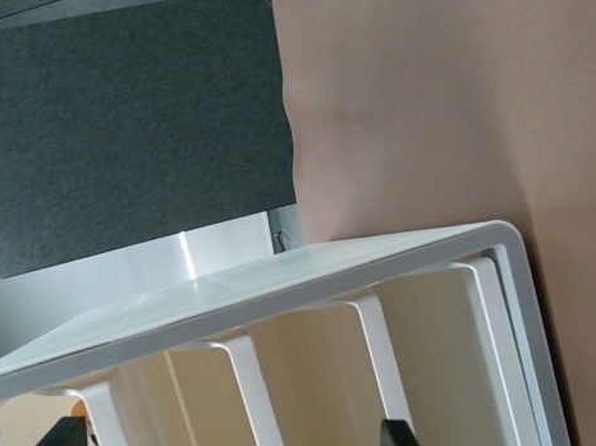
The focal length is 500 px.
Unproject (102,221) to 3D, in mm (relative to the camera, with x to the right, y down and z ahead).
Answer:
(-1047, -7, 2599)

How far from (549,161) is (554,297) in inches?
2.70

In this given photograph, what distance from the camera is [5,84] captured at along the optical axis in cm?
230.4

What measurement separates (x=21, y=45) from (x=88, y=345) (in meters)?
2.571

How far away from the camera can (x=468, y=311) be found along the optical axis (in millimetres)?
276

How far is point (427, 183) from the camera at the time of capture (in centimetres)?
34.8

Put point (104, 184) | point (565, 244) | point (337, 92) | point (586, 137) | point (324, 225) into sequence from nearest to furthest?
point (586, 137)
point (565, 244)
point (337, 92)
point (324, 225)
point (104, 184)

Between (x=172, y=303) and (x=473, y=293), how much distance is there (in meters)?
0.173

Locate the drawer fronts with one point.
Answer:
(312, 380)

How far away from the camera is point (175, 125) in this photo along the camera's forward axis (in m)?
2.614

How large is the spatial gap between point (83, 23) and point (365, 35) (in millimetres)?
2399

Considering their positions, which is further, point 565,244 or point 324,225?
point 324,225

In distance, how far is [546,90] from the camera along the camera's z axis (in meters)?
0.231

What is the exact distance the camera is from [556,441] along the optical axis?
0.845 feet

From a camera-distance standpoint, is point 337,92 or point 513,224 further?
point 337,92

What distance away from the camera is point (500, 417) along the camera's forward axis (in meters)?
0.278

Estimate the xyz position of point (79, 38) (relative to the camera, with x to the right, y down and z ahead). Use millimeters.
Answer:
(-1053, -886, 2378)

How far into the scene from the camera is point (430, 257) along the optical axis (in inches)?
9.69
